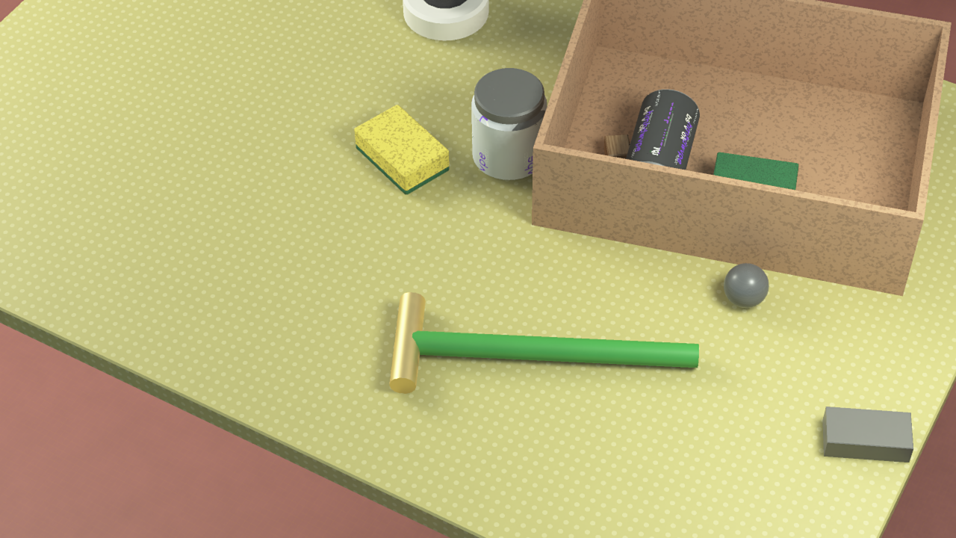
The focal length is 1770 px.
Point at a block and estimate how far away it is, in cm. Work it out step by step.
Position in the image: (867, 434)
Edges: (823, 431), (912, 437)
Size in pixels = √((912 - 823)² + (437 - 431)²) = 89 px
Real size ≈ 8.5 cm
Depth = focal length × real size / size in pixels = 1770 × 8.5 / 89 = 169.0 cm
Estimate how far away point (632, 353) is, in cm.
177.7
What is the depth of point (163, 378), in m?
1.792
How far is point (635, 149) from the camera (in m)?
1.904
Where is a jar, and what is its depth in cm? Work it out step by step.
Position in the image: (506, 122)
Edges: (493, 176), (517, 68)
Size in pixels = √((517 - 493)² + (176 - 68)²) = 111 px
Real size ≈ 12.2 cm
Depth = focal length × real size / size in pixels = 1770 × 12.2 / 111 = 194.5 cm
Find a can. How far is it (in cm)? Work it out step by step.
Position in the image: (665, 129)
Edges: (637, 121), (694, 136)
Size in pixels = √((694 - 637)² + (136 - 121)²) = 59 px
Real size ≈ 6.4 cm
Depth = focal length × real size / size in pixels = 1770 × 6.4 / 59 = 192.0 cm
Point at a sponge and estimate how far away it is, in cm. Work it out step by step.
Position in the image: (402, 149)
Edges: (371, 119), (433, 178)
Size in pixels = √((433 - 371)² + (178 - 119)²) = 86 px
Real size ≈ 10.0 cm
Depth = focal length × real size / size in pixels = 1770 × 10.0 / 86 = 205.8 cm
